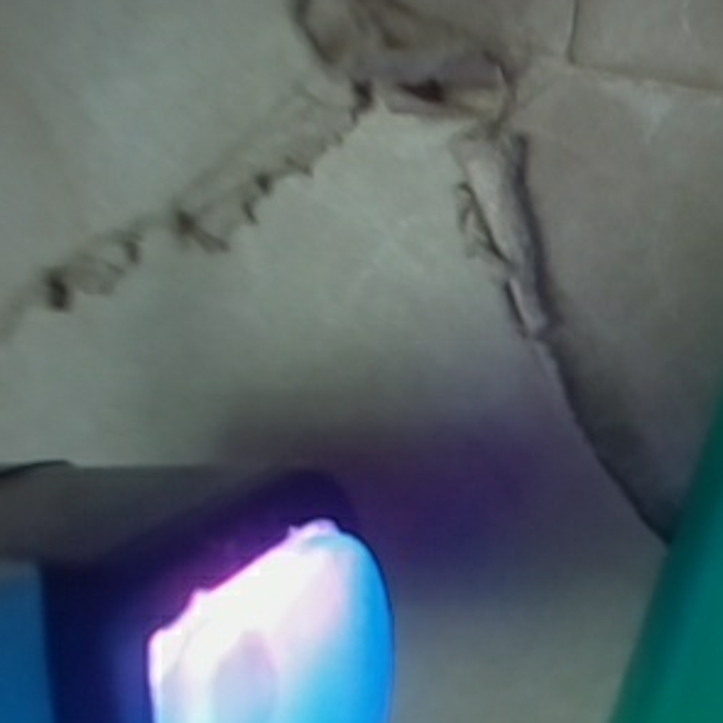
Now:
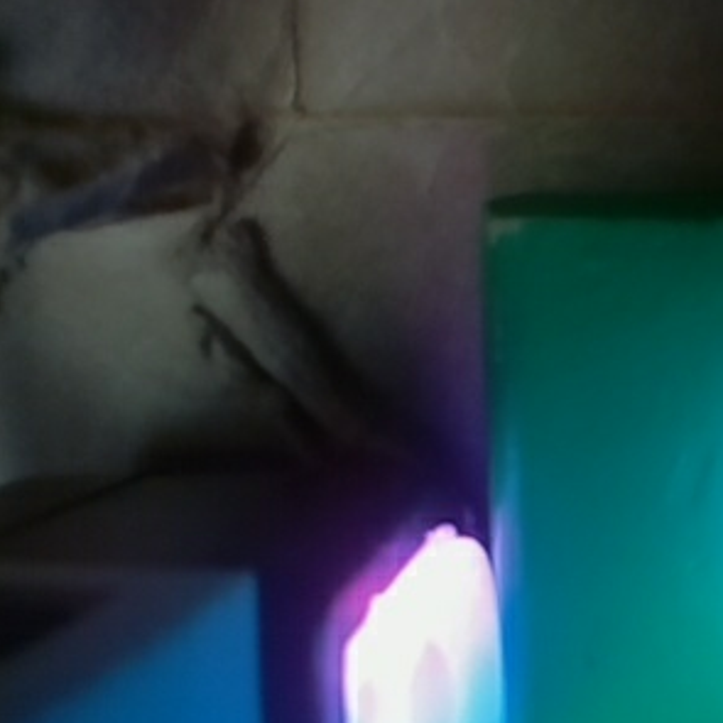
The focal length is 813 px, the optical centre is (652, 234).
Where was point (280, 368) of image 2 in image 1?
[508, 252]
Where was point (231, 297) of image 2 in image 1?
[492, 185]
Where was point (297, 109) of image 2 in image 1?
[568, 56]
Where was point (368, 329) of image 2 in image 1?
[582, 236]
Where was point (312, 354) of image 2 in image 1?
[535, 247]
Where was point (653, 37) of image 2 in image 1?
out of view
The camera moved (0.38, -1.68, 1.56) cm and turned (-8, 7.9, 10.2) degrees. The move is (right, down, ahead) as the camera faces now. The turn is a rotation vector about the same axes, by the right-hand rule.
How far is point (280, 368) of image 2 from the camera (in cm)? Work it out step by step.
In image 1: (508, 252)
Lens distortion: small
With the camera's turn undone = (508, 252) rotated by (8, -7.9, -10.2) degrees = (384, 174)
Parallax in y = 174 − 368 = -194 px
Pixels from centre = 174 − 234 = -60 px
Depth = (focal length × move down − pixels from centre × move ahead) ÷ parallax = (813 × (-1.68) − (-60) × 1.56) ÷ (-194) = (-1365.84 − (-93.6)) ÷ (-194) = -1272.24 ÷ (-194) = 6.6 cm
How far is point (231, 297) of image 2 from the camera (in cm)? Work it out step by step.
In image 1: (492, 185)
Lens distortion: too large to triangulate
Estimated depth ≈ 6.3 cm
